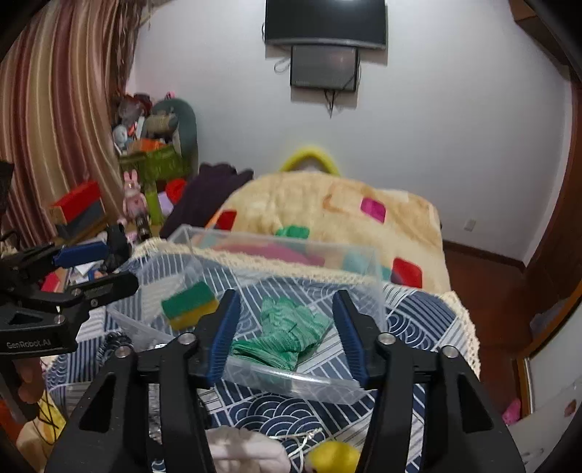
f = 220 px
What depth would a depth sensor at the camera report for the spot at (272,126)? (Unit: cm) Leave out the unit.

137.3

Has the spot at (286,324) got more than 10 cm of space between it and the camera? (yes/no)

Yes.

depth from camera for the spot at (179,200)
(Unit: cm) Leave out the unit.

75.7

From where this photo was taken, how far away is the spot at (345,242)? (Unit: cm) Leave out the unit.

53.9

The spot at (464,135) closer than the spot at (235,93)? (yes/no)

Yes.

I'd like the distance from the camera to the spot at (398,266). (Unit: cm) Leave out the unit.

49.1

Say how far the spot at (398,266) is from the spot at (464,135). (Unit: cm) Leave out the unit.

124.4

